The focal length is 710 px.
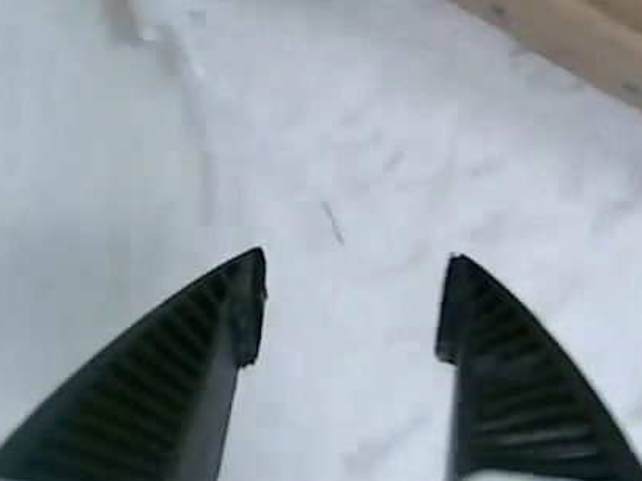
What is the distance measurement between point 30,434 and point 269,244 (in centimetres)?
13.5

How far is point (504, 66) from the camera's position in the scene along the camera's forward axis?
0.21 meters

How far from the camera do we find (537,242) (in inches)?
8.46

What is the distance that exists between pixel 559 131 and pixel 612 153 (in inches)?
0.67

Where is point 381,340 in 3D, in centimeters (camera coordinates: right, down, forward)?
(1.9, 3.1, 22.3)

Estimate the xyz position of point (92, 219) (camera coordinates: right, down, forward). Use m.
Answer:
(-0.073, -0.007, 0.225)

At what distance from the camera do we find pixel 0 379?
23.4cm

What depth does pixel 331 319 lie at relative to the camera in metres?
0.22

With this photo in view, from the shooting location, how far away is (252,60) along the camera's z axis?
0.21m

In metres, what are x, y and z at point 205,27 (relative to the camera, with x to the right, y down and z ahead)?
(-0.035, -0.065, 0.214)

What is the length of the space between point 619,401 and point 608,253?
0.152ft

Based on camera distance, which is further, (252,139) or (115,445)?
(252,139)

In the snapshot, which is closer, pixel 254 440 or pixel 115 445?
pixel 115 445

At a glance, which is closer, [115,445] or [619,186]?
[115,445]

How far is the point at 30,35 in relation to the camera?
218 mm

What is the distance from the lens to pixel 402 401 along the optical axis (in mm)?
226

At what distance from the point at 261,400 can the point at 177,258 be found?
5.2 cm

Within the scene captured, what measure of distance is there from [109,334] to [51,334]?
19 mm

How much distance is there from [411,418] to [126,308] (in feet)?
0.32

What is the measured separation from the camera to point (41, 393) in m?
0.24

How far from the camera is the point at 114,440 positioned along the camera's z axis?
92 mm
